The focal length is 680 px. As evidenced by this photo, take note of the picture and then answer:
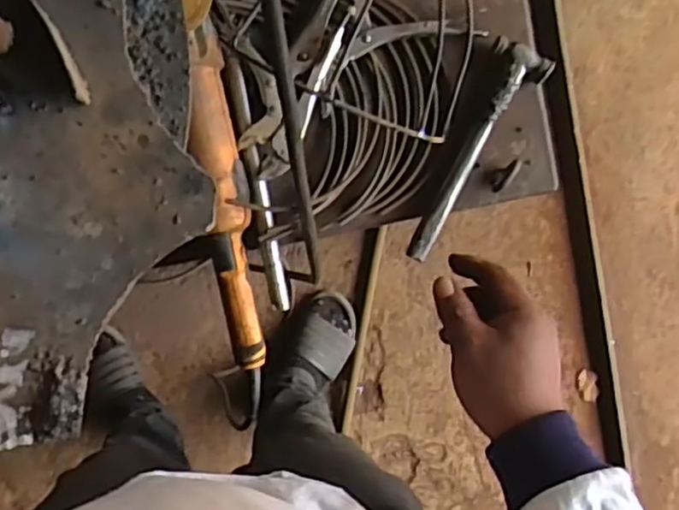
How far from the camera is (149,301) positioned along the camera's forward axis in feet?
3.65

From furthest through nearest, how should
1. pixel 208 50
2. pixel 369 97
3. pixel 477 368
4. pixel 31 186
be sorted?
pixel 369 97 > pixel 208 50 > pixel 477 368 > pixel 31 186

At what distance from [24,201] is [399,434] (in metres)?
0.91

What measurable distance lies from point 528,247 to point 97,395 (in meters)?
0.73

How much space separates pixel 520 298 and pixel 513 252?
73.6 centimetres

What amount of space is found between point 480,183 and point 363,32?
18.0 centimetres

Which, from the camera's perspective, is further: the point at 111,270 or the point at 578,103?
the point at 578,103

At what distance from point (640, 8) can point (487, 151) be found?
661mm

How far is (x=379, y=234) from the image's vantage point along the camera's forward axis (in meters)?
1.12

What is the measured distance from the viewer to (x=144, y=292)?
3.650 ft

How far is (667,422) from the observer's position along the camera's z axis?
1182 mm

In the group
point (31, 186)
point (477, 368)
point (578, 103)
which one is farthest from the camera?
point (578, 103)

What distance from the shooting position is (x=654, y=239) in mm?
1174

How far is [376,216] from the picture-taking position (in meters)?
0.65

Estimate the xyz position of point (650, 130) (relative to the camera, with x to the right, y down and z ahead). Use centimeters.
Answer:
(52.0, -20.8, 114.4)

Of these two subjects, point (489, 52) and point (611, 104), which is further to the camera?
point (611, 104)

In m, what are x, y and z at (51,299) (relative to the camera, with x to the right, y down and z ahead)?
(-0.143, 0.022, 0.340)

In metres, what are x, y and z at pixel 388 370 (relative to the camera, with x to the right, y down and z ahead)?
(0.083, 0.193, 1.147)

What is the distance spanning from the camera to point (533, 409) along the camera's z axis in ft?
1.32

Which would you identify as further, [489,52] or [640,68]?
[640,68]

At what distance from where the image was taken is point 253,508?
30.3 cm

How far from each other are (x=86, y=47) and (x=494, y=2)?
0.43 metres

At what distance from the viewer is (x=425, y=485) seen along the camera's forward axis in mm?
1165
